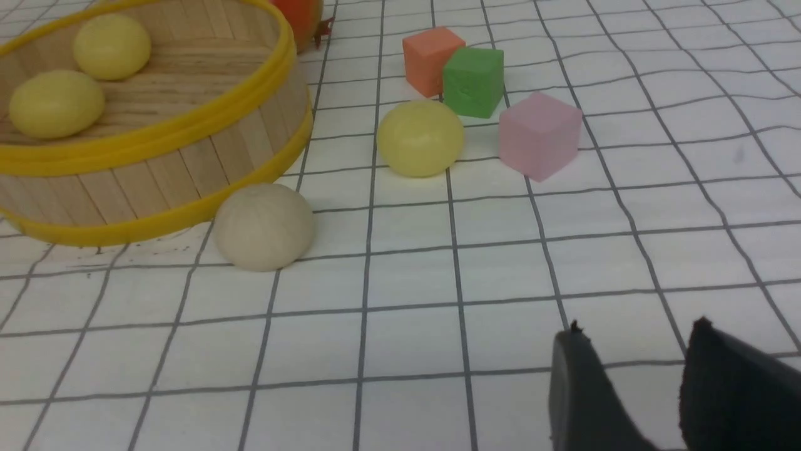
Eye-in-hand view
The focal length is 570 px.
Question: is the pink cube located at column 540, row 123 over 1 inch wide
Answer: yep

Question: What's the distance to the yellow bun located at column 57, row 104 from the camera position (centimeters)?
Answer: around 36.6 centimeters

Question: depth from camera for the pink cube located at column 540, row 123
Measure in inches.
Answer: around 13.2 inches

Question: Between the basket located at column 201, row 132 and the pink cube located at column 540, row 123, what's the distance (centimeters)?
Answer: around 19.6 centimeters

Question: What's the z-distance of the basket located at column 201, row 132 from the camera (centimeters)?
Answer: around 32.3 centimeters

